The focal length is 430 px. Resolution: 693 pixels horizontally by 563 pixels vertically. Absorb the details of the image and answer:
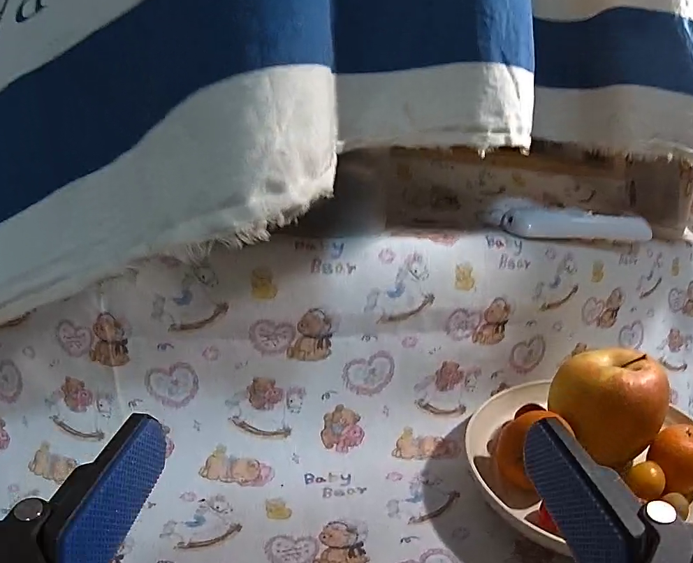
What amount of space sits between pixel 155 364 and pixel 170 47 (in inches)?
7.52

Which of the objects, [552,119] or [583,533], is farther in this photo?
[552,119]

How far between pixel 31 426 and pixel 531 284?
15.15 inches

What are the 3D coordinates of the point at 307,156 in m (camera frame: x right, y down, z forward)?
(-0.014, -0.045, 0.151)

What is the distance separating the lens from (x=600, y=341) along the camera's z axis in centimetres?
34.1

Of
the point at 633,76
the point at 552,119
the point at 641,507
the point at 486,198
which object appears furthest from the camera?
the point at 486,198

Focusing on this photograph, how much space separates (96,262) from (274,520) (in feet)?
0.562

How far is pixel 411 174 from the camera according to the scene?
0.397 metres

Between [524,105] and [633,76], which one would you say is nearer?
[524,105]

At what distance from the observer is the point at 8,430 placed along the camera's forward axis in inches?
8.93

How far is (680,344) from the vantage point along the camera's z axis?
13.45 inches

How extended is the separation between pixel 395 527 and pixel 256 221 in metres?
0.185

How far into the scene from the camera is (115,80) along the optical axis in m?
0.160

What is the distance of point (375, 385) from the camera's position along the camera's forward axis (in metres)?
0.294

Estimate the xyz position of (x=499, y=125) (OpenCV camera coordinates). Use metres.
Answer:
(0.083, -0.086, 0.214)

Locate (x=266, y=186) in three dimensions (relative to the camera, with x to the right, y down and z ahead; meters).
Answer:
(-0.027, -0.032, 0.143)

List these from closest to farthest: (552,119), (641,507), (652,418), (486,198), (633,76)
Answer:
(641,507)
(652,418)
(633,76)
(552,119)
(486,198)

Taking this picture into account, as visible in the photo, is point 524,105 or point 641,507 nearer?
point 641,507

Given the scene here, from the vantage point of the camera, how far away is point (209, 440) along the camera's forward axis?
10.51 inches

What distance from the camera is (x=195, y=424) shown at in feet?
0.873

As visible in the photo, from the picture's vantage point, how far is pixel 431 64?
21.2cm

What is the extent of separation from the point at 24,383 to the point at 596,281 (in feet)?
1.473

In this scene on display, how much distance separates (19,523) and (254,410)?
0.227m
